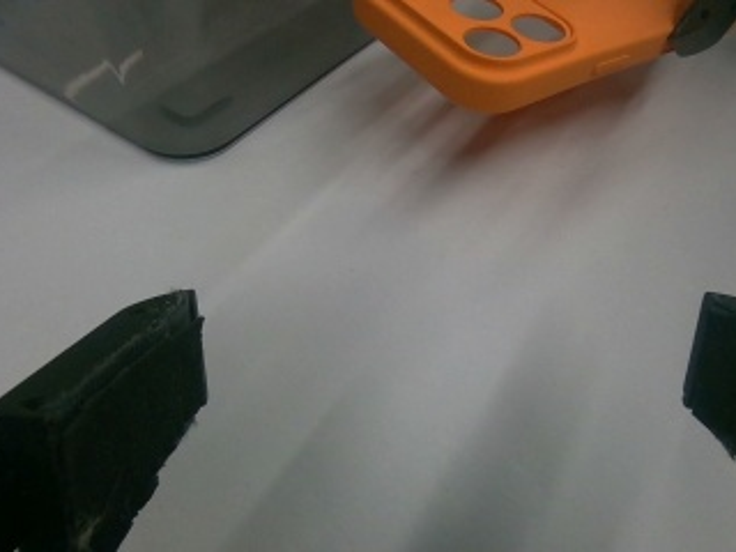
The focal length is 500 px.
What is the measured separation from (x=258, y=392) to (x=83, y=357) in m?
0.076

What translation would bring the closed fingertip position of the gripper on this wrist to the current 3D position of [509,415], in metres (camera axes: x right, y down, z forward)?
(0.023, 0.032, 0.026)

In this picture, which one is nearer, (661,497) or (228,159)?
(661,497)

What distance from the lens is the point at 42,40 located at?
22.2cm

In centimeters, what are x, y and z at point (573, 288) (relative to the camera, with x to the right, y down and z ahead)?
(7.0, 0.4, 16.5)

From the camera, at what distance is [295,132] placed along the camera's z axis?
0.201 meters

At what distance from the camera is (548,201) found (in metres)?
0.187

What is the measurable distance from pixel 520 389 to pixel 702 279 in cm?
8.5

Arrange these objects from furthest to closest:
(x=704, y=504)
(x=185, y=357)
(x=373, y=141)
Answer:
(x=373, y=141)
(x=704, y=504)
(x=185, y=357)

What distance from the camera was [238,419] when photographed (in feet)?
0.445

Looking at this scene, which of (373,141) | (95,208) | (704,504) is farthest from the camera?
(373,141)

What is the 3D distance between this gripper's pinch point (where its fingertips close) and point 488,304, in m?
0.052

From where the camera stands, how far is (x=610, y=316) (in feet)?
0.522

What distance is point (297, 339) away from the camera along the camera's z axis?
0.492 ft

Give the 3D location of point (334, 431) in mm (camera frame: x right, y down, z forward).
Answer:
(-9, 42, 135)

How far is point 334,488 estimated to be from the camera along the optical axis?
127 millimetres

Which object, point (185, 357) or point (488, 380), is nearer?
point (185, 357)

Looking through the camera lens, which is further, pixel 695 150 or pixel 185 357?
pixel 695 150

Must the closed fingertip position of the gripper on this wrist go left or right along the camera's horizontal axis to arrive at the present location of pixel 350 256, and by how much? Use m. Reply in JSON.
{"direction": "left", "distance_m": 0.023}

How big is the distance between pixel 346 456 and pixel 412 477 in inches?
0.71

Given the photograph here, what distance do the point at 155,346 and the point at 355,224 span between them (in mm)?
108

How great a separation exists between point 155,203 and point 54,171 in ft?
0.130

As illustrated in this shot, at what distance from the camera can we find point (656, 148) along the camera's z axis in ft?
0.683

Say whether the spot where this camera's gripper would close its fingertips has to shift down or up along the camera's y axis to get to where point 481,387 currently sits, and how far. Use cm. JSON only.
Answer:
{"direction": "down", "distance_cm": 2.5}

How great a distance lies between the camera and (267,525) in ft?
0.398

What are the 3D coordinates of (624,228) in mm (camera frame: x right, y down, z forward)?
(96, -18, 181)

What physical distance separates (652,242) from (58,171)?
0.706 feet
